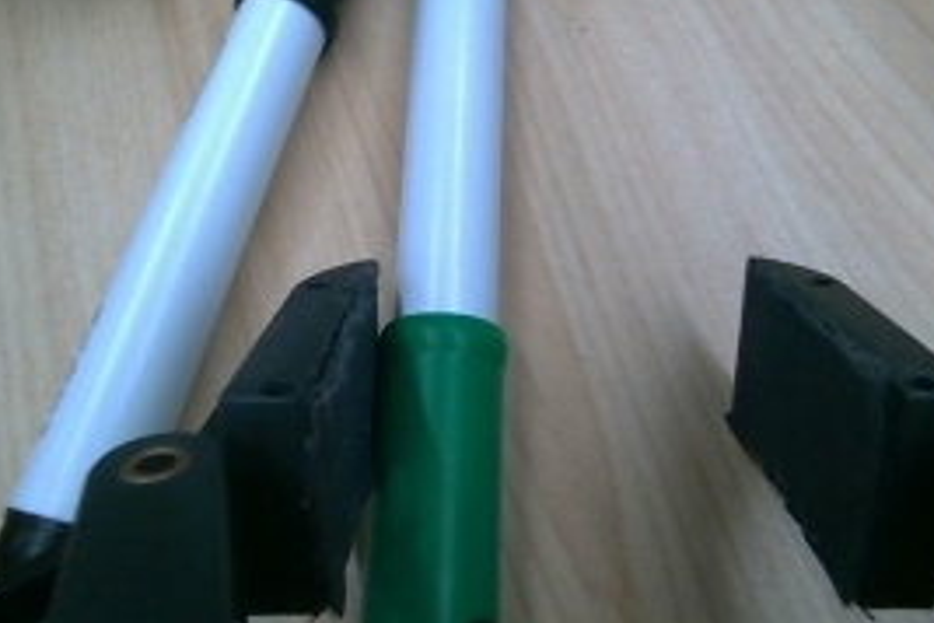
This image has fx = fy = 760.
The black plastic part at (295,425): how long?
1.4 inches

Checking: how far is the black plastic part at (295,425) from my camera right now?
2.8 inches

